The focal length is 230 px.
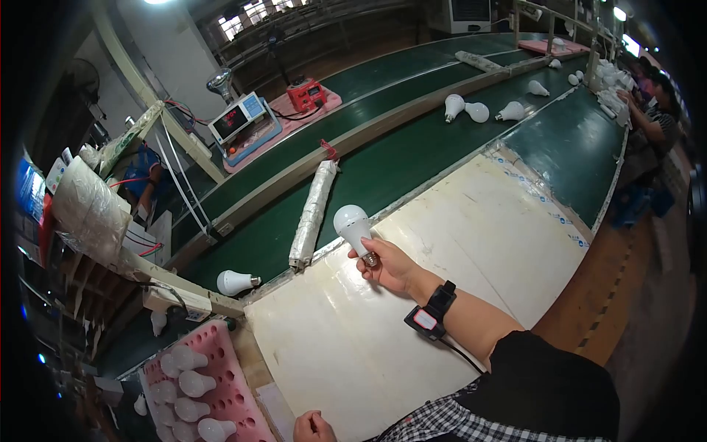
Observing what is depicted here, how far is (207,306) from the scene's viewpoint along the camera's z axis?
0.322 meters

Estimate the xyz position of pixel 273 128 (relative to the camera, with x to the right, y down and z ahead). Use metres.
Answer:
(-0.347, -0.367, 0.791)

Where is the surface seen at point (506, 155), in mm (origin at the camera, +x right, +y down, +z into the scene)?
(412, -189, 527)

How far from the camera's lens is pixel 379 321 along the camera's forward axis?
400 mm

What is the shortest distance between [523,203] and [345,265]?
45.7 cm

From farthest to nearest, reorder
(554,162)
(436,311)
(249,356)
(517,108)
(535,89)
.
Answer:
(535,89) > (517,108) > (554,162) > (249,356) > (436,311)

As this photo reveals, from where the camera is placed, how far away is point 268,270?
0.519 meters

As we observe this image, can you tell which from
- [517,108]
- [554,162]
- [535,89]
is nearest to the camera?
[554,162]

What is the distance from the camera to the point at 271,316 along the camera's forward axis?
0.445m

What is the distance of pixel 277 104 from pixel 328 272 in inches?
33.55

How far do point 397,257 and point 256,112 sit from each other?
71.9 centimetres

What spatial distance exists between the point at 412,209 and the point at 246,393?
1.899ft

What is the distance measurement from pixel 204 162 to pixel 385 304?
0.778 metres

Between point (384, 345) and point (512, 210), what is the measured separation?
41.1 cm

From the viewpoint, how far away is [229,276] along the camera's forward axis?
0.474 meters

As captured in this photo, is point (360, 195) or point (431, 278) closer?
point (431, 278)

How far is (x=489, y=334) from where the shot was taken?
11.13 inches

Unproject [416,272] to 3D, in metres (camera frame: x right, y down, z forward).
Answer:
(0.094, 0.086, 0.372)

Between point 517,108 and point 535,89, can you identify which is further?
point 535,89

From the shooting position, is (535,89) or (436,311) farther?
(535,89)

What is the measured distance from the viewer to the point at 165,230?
68.4 centimetres

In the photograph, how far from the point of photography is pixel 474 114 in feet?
1.950

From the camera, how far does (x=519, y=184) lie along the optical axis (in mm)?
474
